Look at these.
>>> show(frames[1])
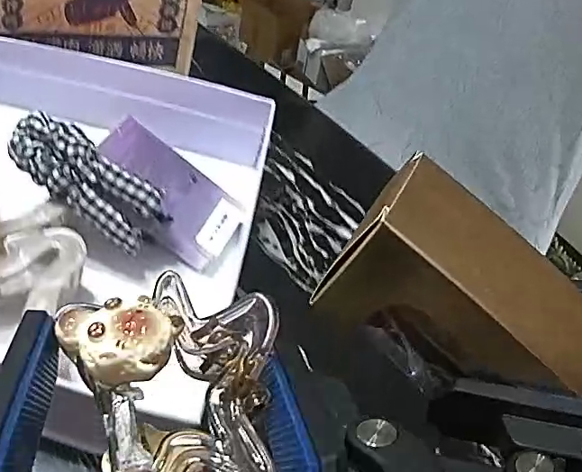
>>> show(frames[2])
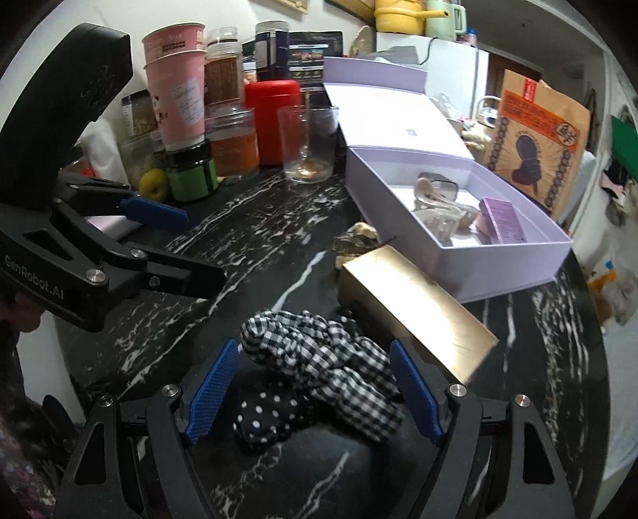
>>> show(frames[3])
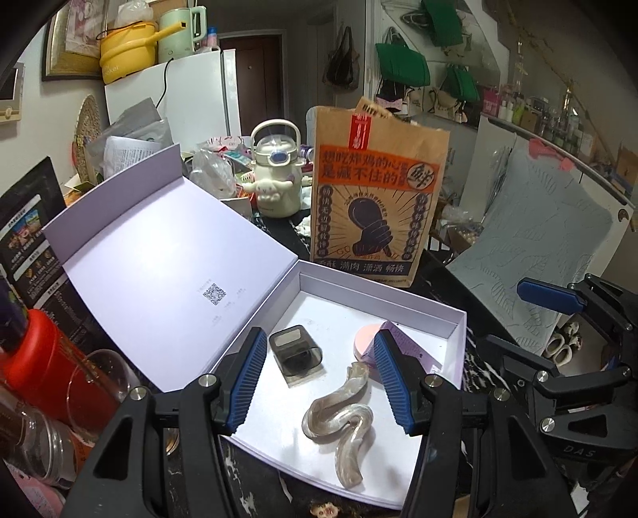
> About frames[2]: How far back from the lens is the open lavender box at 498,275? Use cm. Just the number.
16.0
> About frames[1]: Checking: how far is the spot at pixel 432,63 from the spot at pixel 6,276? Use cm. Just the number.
77.2
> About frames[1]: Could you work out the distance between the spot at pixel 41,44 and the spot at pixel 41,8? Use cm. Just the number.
2.8
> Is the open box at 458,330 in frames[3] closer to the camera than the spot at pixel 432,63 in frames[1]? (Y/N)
Y
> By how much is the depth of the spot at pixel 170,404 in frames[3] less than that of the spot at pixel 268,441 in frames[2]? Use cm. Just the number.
3.3
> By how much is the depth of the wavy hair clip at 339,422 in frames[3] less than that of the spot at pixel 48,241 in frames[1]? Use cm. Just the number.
6.1
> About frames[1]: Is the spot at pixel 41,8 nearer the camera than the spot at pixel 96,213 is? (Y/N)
N
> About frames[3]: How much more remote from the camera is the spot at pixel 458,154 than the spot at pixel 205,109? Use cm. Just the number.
101.9
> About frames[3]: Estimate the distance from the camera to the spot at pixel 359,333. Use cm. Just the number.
26.9
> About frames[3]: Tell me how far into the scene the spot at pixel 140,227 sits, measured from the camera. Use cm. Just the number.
23.7
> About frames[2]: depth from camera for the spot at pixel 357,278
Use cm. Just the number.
14.1
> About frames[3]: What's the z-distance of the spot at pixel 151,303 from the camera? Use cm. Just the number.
20.2
